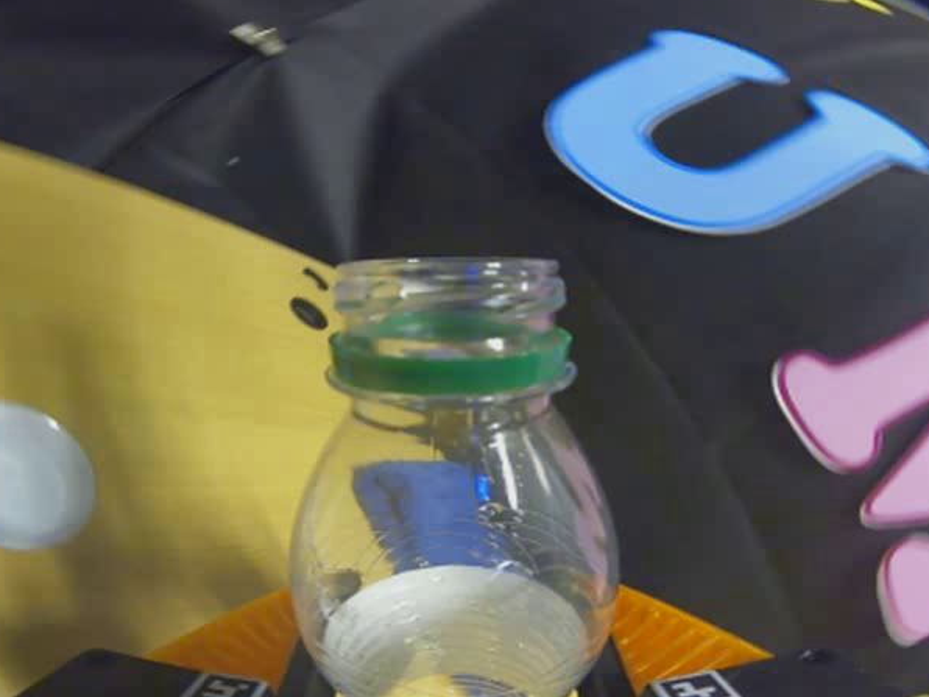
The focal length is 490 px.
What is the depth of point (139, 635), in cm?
16.7
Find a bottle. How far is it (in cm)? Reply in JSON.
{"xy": [457, 563], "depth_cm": 8.1}
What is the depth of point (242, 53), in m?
0.42
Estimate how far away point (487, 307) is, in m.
0.08
